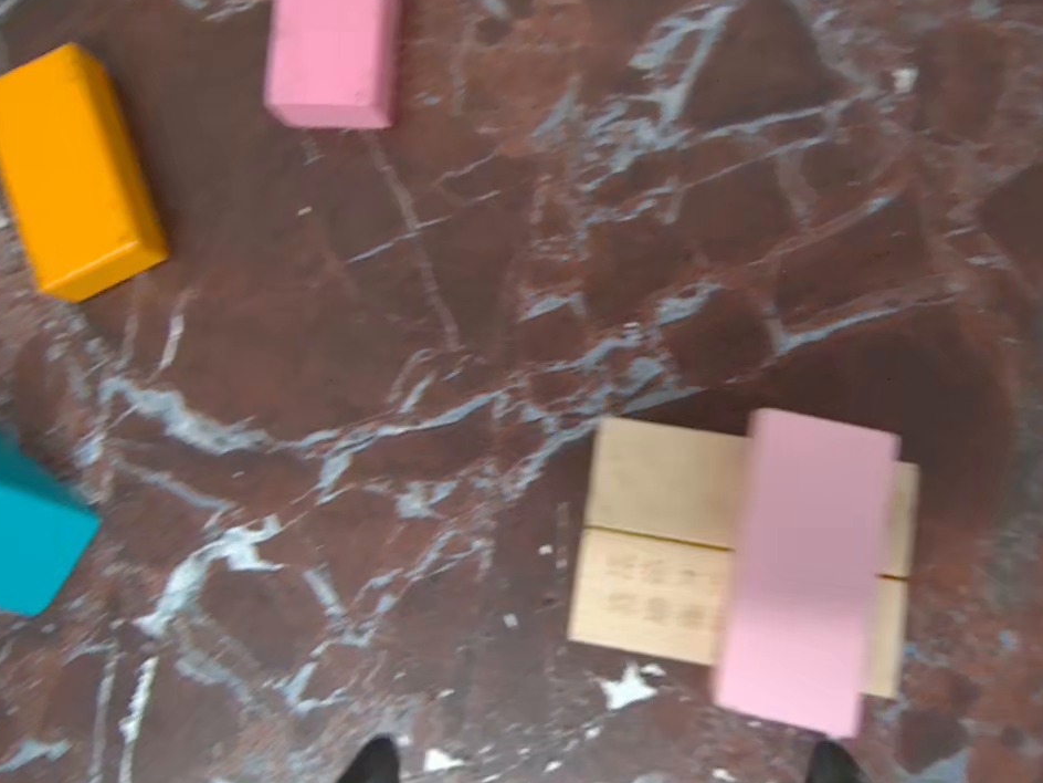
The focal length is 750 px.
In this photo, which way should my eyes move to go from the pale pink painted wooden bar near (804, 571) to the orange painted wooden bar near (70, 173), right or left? left
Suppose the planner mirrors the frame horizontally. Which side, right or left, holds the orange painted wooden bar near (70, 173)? right
